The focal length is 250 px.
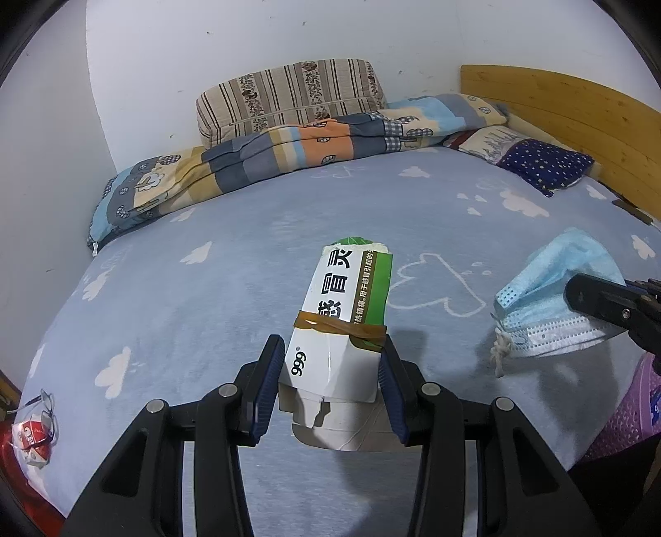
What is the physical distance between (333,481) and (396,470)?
0.052 m

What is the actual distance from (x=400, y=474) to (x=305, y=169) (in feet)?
2.704

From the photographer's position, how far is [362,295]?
10.5 centimetres

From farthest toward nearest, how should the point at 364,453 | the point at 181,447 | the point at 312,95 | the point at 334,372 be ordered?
the point at 312,95
the point at 364,453
the point at 334,372
the point at 181,447

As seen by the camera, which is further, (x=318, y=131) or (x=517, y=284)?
(x=318, y=131)

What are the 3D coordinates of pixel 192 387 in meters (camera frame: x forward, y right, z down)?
(0.242, -0.158, 0.130)

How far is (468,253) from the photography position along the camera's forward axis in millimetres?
343

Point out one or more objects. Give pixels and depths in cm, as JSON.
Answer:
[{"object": "medicine box", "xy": [345, 314], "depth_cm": 10.2}]

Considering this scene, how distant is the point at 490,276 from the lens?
0.978 ft

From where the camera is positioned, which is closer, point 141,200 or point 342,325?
point 342,325

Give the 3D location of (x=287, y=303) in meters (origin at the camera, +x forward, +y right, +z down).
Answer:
(0.326, -0.055, 0.038)

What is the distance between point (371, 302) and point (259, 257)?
34.8cm

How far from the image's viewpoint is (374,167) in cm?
70.9

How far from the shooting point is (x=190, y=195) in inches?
29.07

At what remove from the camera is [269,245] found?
44.6cm

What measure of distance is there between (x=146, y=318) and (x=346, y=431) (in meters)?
0.407

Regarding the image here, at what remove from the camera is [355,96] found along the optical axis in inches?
32.82

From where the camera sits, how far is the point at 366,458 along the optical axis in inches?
6.66
